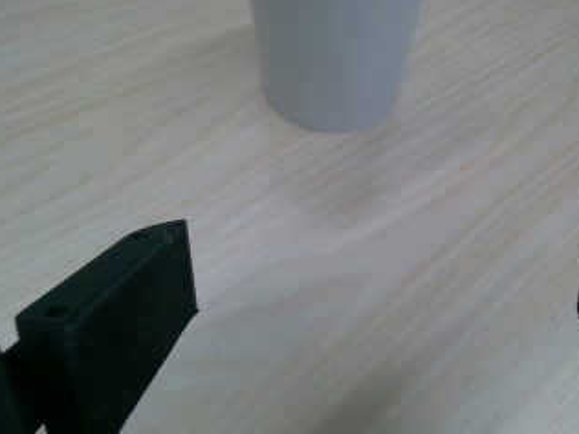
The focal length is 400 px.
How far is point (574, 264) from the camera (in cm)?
18.8
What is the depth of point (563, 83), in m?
0.257
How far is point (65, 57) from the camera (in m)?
0.237
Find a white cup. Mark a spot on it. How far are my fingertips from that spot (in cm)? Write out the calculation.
Where the fingertips would meet: pixel (384, 240), depth ≈ 11.4 cm
White cup: pixel (334, 37), depth ≈ 17.4 cm
Ahead = object depth − fingertip depth = 17.4 − 11.4 = 6.0 cm
Right of the fingertips ≈ -1.7 cm
Down from the fingertips ≈ -8.5 cm
Distance = √(ahead² + right² + down²) = √(6.0² + (-1.7)² + (-8.5)²) = 10.5 cm
